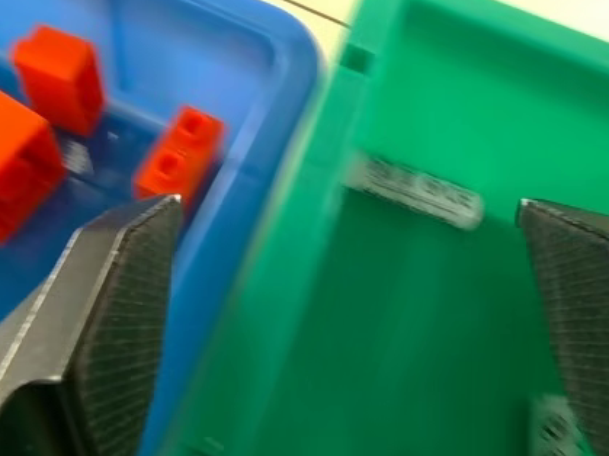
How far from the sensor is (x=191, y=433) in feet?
0.329

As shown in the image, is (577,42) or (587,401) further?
(577,42)

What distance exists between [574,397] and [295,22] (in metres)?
0.112

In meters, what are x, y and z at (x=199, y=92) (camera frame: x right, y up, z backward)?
(-0.034, 0.044, -0.184)

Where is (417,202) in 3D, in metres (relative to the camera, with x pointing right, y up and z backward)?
(0.039, 0.009, -0.202)

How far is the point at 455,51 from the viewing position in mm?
150

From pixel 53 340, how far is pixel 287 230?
66mm

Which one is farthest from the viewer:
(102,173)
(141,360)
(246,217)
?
(102,173)

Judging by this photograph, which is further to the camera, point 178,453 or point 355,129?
point 355,129

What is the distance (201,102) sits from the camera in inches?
7.37

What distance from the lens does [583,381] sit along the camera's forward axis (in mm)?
84

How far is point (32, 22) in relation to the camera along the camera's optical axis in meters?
0.181

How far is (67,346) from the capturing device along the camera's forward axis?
58 millimetres

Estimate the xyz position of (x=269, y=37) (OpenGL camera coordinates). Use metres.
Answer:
(-0.009, 0.051, -0.151)

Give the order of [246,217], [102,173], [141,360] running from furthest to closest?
[102,173], [246,217], [141,360]

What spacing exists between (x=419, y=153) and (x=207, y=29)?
83mm

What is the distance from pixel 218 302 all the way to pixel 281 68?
6.6 centimetres

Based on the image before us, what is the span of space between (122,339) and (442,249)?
0.155 m

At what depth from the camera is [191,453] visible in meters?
0.099

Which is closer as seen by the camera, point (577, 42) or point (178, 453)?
point (178, 453)

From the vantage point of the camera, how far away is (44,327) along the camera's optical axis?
0.060 metres

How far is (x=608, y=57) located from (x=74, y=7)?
15.0cm

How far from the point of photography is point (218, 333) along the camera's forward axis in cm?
10.8
